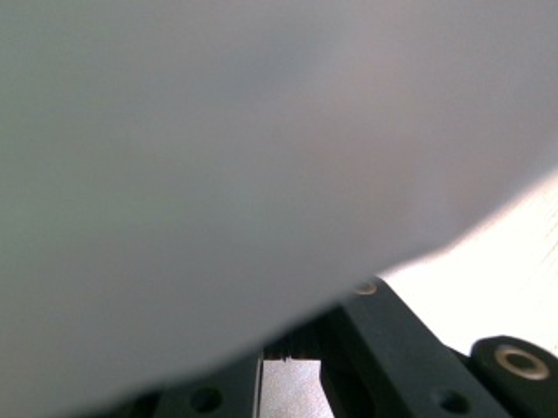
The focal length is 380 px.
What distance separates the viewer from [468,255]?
13.9cm

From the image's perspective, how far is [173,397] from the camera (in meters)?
0.054

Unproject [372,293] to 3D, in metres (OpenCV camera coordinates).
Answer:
(0.019, 0.017, 0.080)

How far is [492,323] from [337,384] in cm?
7.9

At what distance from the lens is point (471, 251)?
0.144 metres

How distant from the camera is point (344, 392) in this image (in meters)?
0.070

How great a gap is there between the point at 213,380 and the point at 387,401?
1.01 inches

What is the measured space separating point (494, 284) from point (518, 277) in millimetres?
12

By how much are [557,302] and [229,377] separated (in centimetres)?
13.8

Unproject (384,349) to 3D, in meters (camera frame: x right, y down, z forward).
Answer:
(0.017, 0.023, 0.063)

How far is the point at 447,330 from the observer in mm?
106

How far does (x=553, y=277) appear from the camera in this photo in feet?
0.496

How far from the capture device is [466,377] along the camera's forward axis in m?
0.057

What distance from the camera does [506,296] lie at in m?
0.141

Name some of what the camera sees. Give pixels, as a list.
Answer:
- white bag [180,157]
